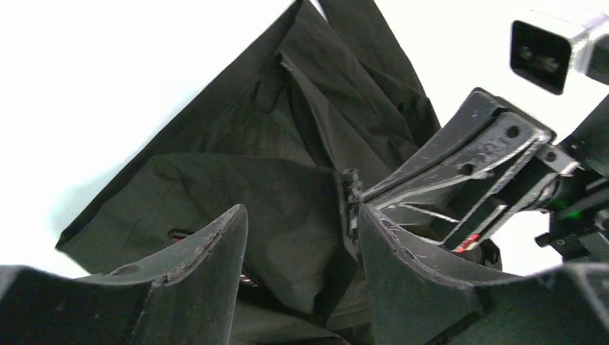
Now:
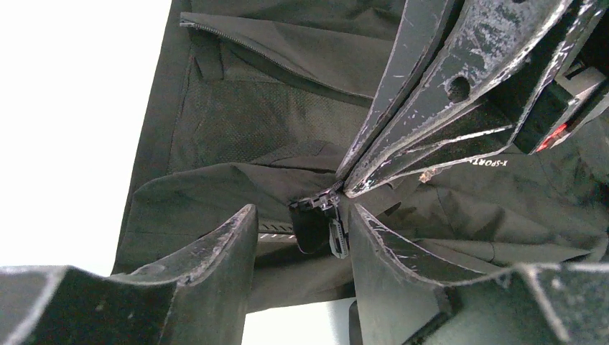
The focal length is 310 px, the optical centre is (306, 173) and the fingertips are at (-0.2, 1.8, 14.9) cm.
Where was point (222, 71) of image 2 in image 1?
[271, 108]
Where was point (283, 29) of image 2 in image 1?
[330, 109]
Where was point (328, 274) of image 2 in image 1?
[258, 327]
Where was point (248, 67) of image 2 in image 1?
[290, 119]
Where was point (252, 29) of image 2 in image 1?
[317, 97]
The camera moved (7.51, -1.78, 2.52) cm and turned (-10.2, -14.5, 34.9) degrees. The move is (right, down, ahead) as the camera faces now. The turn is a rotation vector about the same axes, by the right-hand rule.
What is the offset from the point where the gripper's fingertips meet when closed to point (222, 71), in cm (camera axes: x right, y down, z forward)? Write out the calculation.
In image 1: (271, 108)
Lens distortion: small
Without the rotation = (271, 108) rotated by (10.2, 14.5, -34.9) degrees = (296, 62)
Parallax in x = 296 - 222 = 74 px
Pixels from centre = 296 - 306 = -10 px
Depth = (focal length × move right - pixels from centre × move ahead) / parallax = (310 × 7.51 - (-10) × 2.52) / 74 = (2328.1 - (-25.2)) / 74 = 2353.3 / 74 = 31.8 cm
Right of the camera ≈ -8.8 cm
Down from the camera ≈ -10.5 cm
From the fingertips = (right, down, depth) - fingertips = (-8.8, -10.5, 31.8) - (-0.2, 1.8, 14.9) = (-8.6, -12.3, 16.9) cm
Is that point where the fingertips would close? no
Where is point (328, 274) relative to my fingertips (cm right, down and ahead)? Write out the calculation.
In image 1: (258, 327)
Lens distortion: small
Without the rotation = (258, 327) rotated by (10.2, 14.5, -34.9) degrees = (410, 246)
Parallax in x = 410 - 328 = 82 px
Pixels from centre = 410 - 306 = 104 px
Depth = (focal length × move right - pixels from centre × move ahead) / parallax = (310 × 7.51 - 104 × 2.52) / 82 = (2328.1 - 262.08) / 82 = 2066.02 / 82 = 25.2 cm
Right of the camera = (x - centre x) × depth / focal length = (328 - 306) × 25.2 / 310 = 1.8 cm
Down from the camera = (y - centre y) × depth / focal length = (274 - 173) × 25.2 / 310 = 8.2 cm
From the fingertips = (right, down, depth) - fingertips = (1.8, 8.2, 25.2) - (-0.2, 1.8, 14.9) = (2.0, 6.4, 10.3) cm
Is that point where the fingertips would close? no
